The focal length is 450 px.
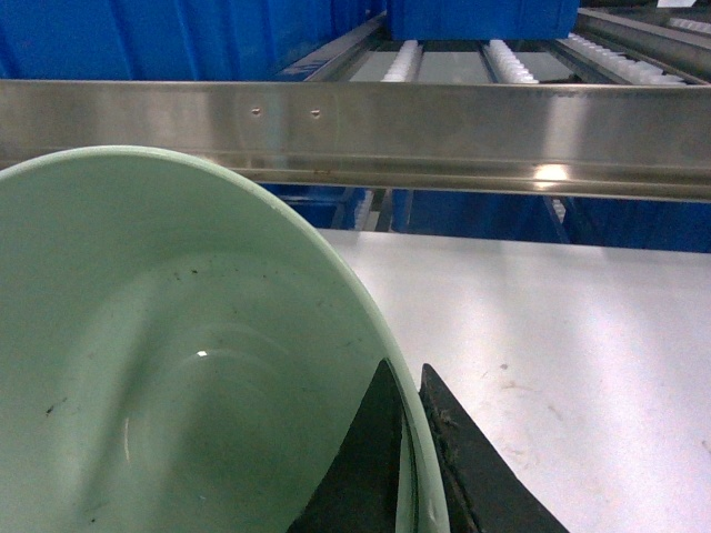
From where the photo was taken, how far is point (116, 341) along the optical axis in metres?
0.119

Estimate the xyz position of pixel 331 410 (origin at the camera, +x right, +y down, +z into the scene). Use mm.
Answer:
(-8, 32, 105)

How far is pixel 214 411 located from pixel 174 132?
397 millimetres

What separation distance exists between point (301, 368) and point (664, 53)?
2.711ft

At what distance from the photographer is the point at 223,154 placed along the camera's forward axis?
1.472 feet

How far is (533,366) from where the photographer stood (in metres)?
0.385

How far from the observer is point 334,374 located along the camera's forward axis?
102 mm

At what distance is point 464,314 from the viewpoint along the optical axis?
433mm

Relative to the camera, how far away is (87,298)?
11.2 centimetres

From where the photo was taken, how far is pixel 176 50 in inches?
15.90

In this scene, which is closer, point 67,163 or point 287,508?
point 67,163

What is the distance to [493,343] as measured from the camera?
406 millimetres

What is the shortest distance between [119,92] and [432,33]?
62.2 centimetres

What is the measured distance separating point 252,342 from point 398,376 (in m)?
0.047

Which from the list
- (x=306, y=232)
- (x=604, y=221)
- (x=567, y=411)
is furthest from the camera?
(x=604, y=221)

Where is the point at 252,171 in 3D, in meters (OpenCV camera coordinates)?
(-0.118, -0.107, 0.459)

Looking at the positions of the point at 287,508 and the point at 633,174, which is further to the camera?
the point at 633,174
